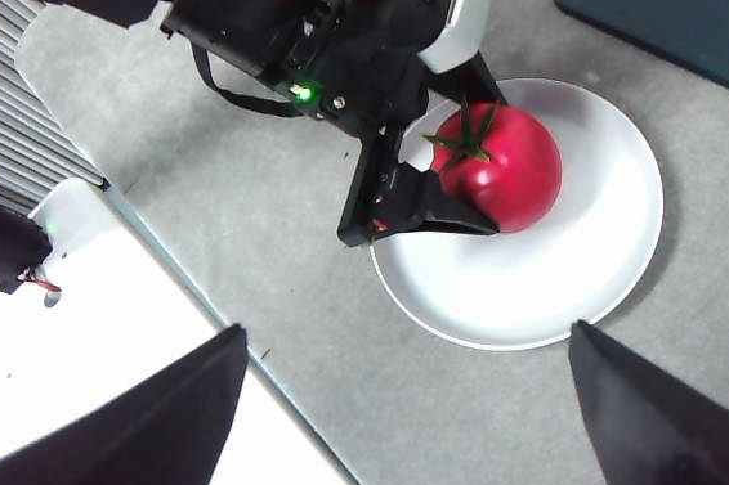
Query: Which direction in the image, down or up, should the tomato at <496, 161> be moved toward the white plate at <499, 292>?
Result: Down.
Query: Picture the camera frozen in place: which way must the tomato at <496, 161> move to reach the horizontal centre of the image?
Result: Left.
